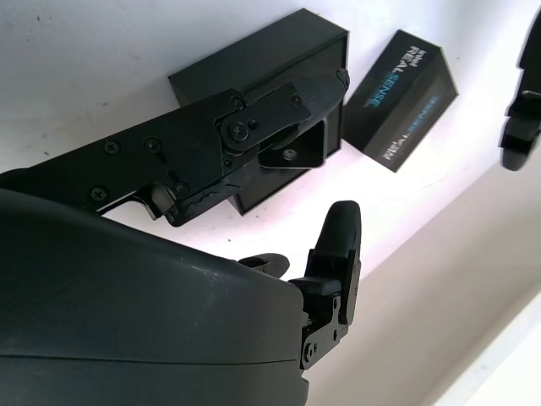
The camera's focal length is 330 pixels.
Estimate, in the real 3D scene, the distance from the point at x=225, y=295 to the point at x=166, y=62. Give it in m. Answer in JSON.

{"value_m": 0.132}

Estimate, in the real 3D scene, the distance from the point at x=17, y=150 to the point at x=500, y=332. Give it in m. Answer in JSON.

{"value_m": 0.928}

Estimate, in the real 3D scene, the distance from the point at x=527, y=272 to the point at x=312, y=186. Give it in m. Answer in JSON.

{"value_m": 1.014}

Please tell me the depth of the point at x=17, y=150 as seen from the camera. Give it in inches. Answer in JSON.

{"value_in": 5.7}

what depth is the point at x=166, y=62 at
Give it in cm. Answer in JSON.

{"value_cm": 16.1}

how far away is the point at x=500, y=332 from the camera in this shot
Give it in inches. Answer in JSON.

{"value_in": 29.7}

